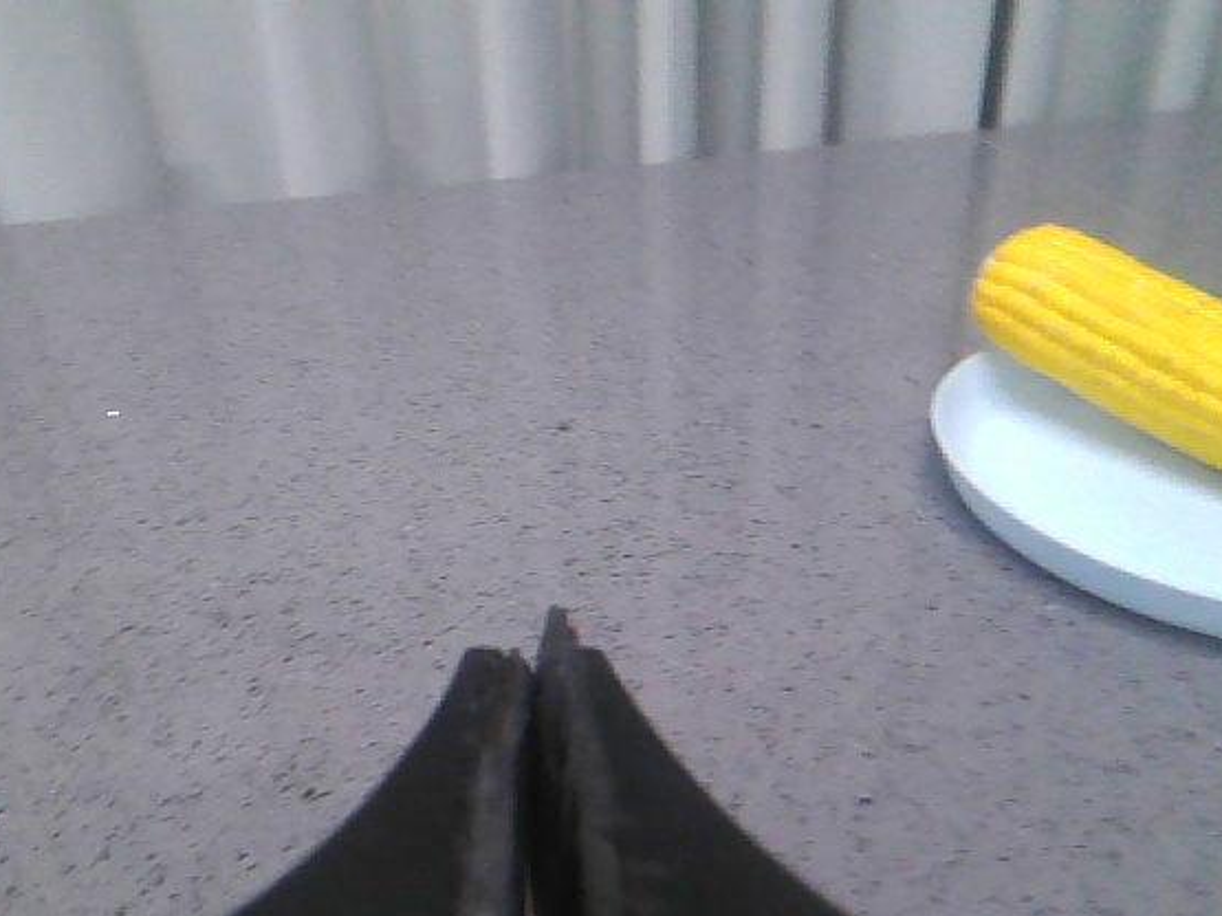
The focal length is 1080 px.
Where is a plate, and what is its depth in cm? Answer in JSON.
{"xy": [1082, 494], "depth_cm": 36.3}
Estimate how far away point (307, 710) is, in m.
0.29
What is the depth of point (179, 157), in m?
0.69
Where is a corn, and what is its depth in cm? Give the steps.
Position in the image: (1126, 335)
Opposite edges: (1096, 402), (1160, 274)
Apparent size = √((1160 - 1096)² + (402 - 274)²) = 143 px
Physical size ≈ 4.7 cm
Distance from the camera = focal length × physical size / apparent size = 1080 × 4.7 / 143 = 35.5 cm
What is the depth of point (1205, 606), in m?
0.29
